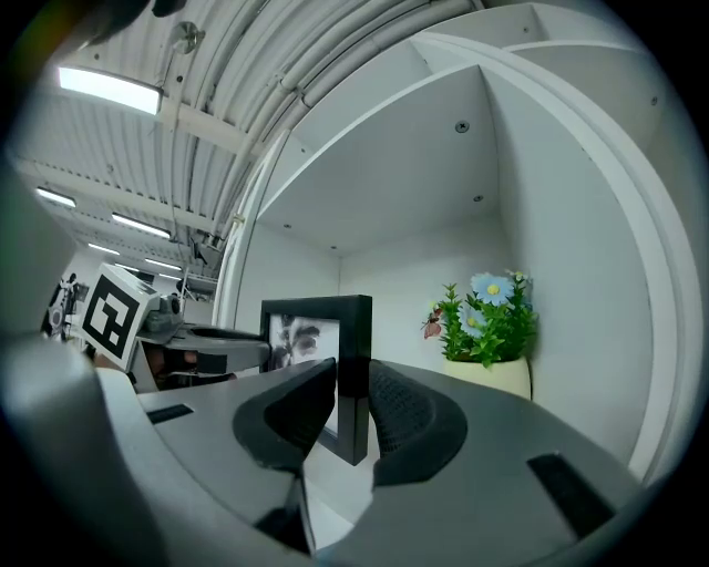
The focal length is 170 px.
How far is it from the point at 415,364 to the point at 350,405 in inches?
8.65

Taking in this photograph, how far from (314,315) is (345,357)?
0.040 meters

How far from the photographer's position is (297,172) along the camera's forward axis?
20.1 centimetres

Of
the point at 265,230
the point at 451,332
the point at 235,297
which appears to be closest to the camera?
the point at 451,332

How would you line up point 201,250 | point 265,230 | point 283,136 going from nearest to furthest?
point 265,230
point 283,136
point 201,250

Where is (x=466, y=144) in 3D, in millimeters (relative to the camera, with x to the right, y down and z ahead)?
(125, -149, 133)

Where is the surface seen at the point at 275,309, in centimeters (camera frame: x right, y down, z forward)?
(-7.8, 3.0, 15.6)

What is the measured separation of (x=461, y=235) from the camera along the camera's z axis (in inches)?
10.60

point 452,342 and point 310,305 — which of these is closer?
point 310,305

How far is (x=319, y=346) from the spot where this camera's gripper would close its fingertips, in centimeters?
2.5

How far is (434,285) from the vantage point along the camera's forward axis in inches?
11.30

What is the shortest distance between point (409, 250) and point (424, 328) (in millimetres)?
159

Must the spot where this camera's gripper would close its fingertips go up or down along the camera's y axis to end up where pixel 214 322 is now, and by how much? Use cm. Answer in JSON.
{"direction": "down", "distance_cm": 7.3}

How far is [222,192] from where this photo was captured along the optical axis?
174.3 cm

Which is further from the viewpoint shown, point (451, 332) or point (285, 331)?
point (451, 332)

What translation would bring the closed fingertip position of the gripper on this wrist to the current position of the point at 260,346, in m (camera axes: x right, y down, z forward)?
(-0.089, 0.016, 0.046)

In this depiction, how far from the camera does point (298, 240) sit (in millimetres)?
373

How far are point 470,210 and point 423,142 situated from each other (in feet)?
0.522

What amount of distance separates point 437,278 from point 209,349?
334 mm

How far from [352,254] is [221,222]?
239.5cm

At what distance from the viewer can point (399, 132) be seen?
0.444 ft

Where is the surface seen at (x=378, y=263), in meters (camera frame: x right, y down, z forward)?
(0.057, -0.039, 0.382)

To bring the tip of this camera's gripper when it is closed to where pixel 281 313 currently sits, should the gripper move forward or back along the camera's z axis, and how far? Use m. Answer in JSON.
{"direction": "forward", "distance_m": 0.045}

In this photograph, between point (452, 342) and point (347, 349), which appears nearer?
point (347, 349)

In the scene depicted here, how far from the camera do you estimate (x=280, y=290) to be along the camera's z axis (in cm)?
32.4

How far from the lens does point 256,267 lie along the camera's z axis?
0.291 m

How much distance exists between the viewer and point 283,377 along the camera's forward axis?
0.077 m
